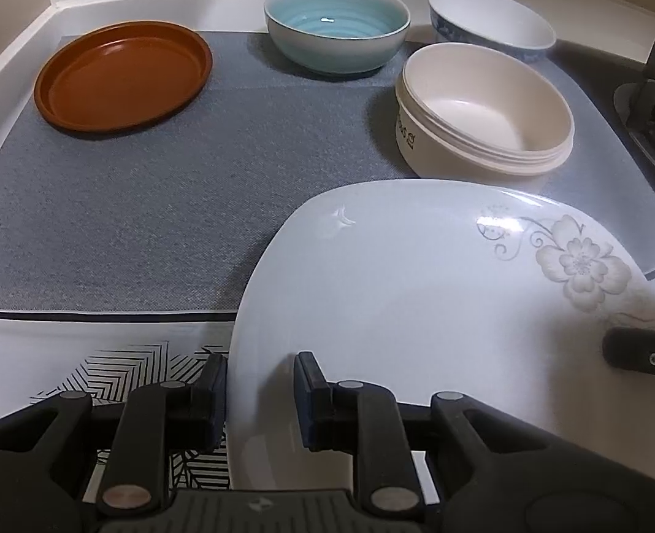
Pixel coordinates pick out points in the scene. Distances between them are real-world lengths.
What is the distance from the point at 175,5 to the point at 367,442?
1.401 ft

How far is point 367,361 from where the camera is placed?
0.18m

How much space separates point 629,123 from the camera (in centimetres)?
34.9

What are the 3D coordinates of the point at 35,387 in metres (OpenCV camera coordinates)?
(-0.135, 0.058, 0.180)

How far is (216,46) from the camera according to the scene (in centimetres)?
36.7

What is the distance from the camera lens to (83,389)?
188 millimetres

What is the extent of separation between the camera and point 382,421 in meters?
0.09

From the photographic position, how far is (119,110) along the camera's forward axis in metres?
0.31

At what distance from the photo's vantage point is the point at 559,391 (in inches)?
7.49

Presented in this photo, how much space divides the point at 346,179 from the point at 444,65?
0.12 m

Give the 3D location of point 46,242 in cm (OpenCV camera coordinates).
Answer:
(-16.7, -1.4, 24.0)

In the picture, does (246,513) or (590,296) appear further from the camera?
(590,296)

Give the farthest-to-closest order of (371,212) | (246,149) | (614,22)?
(614,22) → (246,149) → (371,212)

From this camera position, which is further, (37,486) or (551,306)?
(551,306)

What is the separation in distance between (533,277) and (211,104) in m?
0.25

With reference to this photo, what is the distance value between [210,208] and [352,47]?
0.16 m

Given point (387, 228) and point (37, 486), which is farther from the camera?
point (387, 228)

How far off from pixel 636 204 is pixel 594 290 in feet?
0.37

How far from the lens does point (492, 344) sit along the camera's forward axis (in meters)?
0.20

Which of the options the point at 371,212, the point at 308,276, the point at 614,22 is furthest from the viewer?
the point at 614,22

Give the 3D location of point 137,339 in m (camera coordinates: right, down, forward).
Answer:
(-0.092, 0.036, 0.211)

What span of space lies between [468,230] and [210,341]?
13.5 centimetres

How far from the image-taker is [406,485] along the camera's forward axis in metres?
0.07
